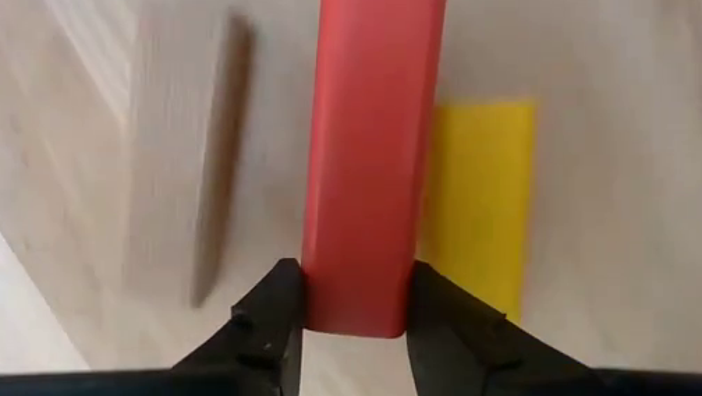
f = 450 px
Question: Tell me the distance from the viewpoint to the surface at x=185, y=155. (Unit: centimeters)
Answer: The surface at x=185, y=155 has a depth from the camera of 12.9 centimeters.

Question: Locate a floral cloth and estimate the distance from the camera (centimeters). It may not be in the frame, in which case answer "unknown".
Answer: unknown

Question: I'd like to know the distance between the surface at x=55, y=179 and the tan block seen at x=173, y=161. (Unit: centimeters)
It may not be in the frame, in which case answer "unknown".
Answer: The distance from the surface at x=55, y=179 to the tan block seen at x=173, y=161 is 3.8 centimeters.

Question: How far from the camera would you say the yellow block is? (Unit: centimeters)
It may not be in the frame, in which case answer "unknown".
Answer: The camera sees the yellow block at a depth of 11.0 centimeters.

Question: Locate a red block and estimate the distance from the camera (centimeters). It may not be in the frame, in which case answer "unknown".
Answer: x=375, y=133, 8.9 centimeters

